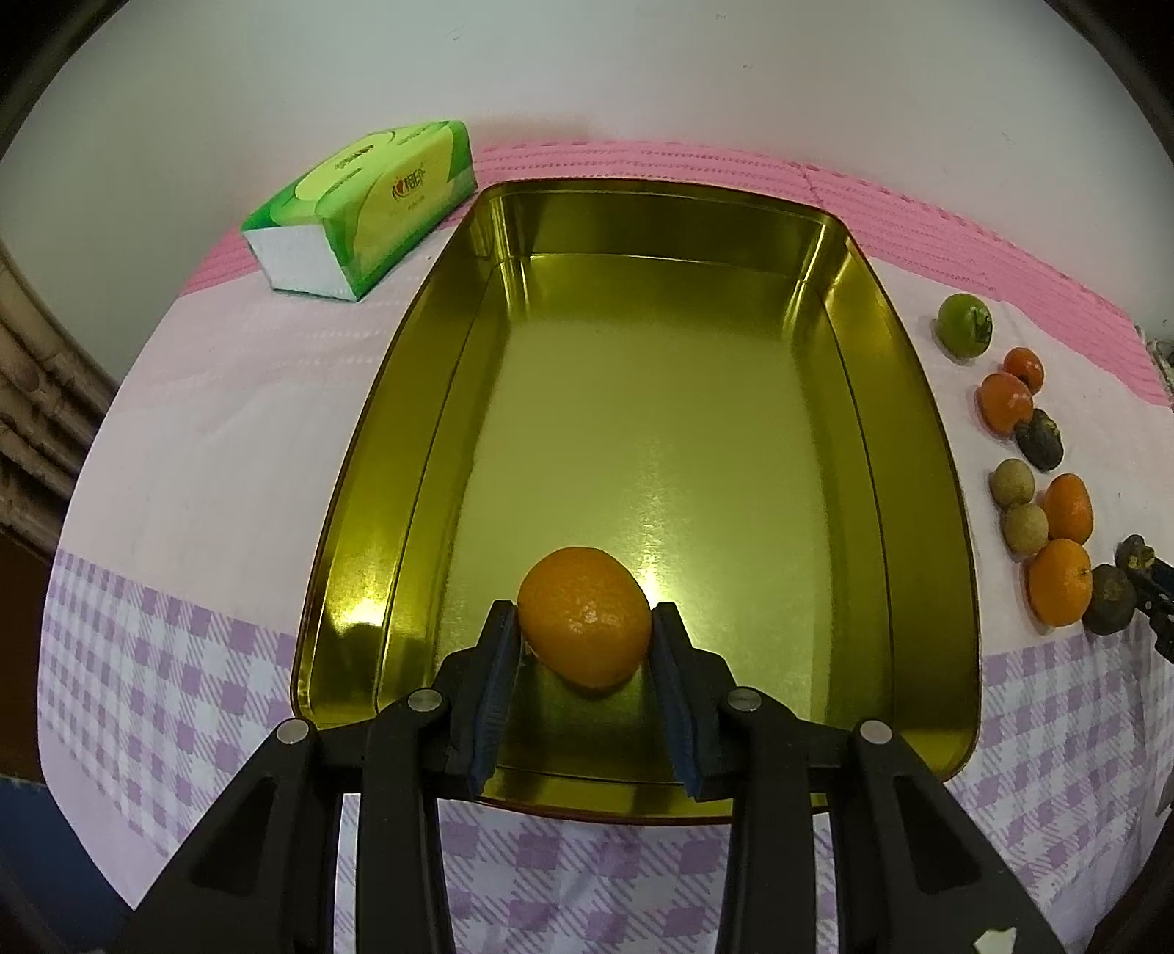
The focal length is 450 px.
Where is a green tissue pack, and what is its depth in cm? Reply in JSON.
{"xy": [332, 233], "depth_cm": 17.7}
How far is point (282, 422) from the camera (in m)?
0.183
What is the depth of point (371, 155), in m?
0.190
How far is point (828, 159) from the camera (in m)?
0.276
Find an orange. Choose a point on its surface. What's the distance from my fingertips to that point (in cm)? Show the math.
Where the fingertips would meet: pixel (583, 616), depth ≈ 13.1 cm
Orange: pixel (585, 617), depth ≈ 10.3 cm
Ahead = object depth - fingertip depth = 10.3 - 13.1 = -2.8 cm
Right of the fingertips ≈ 0.0 cm
Down from the fingertips ≈ -0.7 cm
Total distance = sqrt(ahead^2 + right^2 + down^2) = sqrt((-2.8)^2 + 0.0^2 + (-0.7)^2) = 2.9 cm
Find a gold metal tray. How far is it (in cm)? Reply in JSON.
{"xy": [679, 379], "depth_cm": 18.1}
